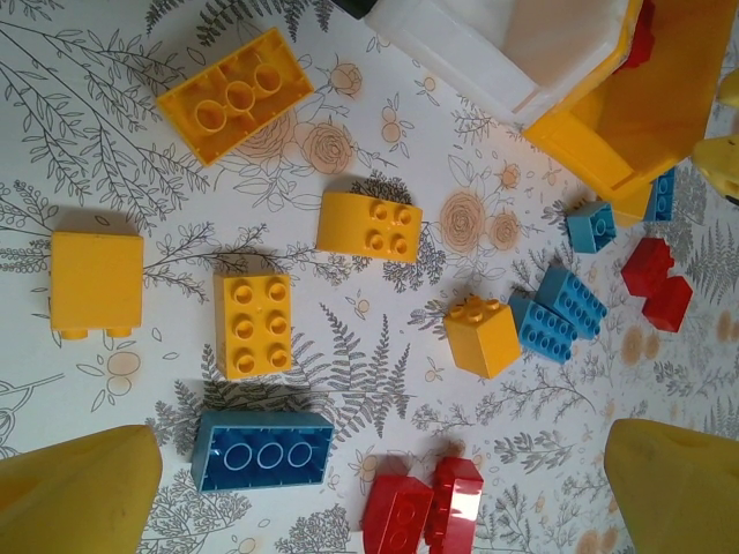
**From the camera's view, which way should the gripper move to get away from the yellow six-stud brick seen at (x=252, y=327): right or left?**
right

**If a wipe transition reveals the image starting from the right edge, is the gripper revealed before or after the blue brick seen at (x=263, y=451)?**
before

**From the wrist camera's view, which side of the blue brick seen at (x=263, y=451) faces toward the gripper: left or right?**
right

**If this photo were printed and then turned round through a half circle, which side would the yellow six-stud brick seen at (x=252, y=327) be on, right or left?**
right

